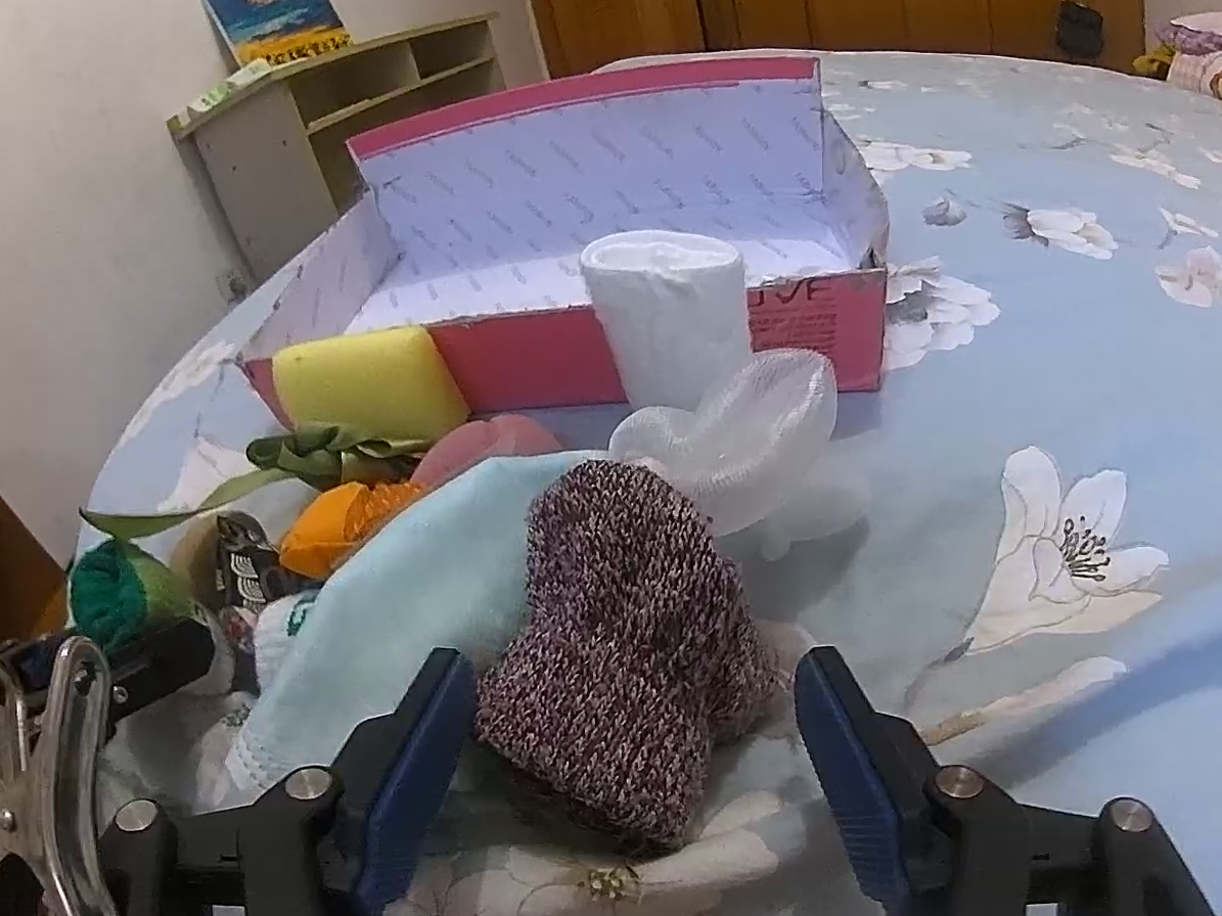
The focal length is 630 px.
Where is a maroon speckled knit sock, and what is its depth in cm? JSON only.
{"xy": [626, 638], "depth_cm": 11.4}
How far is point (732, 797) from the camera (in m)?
0.132
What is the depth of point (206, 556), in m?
0.173
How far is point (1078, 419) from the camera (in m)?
0.184
